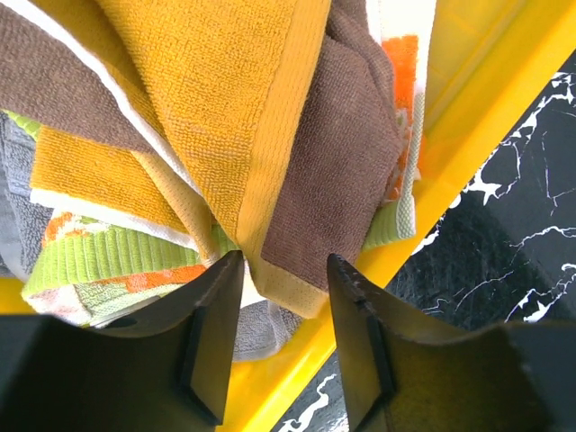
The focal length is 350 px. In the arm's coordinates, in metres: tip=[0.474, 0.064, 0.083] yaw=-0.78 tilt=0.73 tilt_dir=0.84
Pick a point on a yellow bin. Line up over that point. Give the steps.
Yellow bin: pixel (497, 49)
Going straight down, the gripper lands at: (284, 264)
Gap right in the picture ≈ 0.103 m
Gap up in the picture ≈ 0.101 m
Picture right, in the arm's axes = (cos(yaw), sin(yaw)) = (cos(-0.78), sin(-0.78)) = (0.711, -0.703)
Picture up, in the arm's axes = (-sin(yaw), cos(yaw)) = (0.703, 0.711)
Move = gap right × picture right + gap up × picture up = 0.103 × (0.711, -0.703) + 0.101 × (0.703, 0.711) = (0.144, -0.001) m
New position = tip + move = (0.474, 0.064) + (0.144, -0.001) = (0.618, 0.063) m
Distance to move = √(0.144² + (-0.001)²) = 0.144 m
Lined up to begin with (within 0.02 m)? 0.144 ≥ 0.02, so no
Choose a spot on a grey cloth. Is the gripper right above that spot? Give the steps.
Grey cloth: pixel (271, 319)
Going straight down, the gripper lands at: (284, 264)
Gap right in the picture ≈ -0.007 m
Gap up in the picture ≈ -0.035 m
Picture right, in the arm's axes = (cos(yaw), sin(yaw)) = (cos(-0.78), sin(-0.78)) = (0.711, -0.703)
Picture up, in the arm's axes = (-sin(yaw), cos(yaw)) = (0.703, 0.711)
Move = gap right × picture right + gap up × picture up = -0.007 × (0.711, -0.703) + (-0.035) × (0.703, 0.711) = (-0.030, -0.020) m
New position = tip + move = (0.474, 0.064) + (-0.030, -0.020) = (0.444, 0.044) m
Distance to move = √((-0.030)² + (-0.020)²) = 0.036 m
Lined up (within 0.02 m)? 0.036 ≥ 0.02, so no
